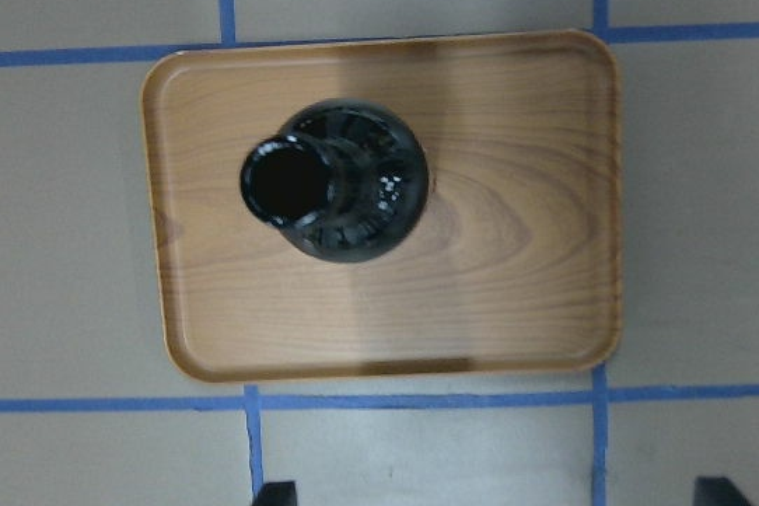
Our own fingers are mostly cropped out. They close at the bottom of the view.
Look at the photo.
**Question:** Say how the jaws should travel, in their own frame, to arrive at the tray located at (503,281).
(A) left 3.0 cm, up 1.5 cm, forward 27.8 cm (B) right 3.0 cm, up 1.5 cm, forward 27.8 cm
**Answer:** B

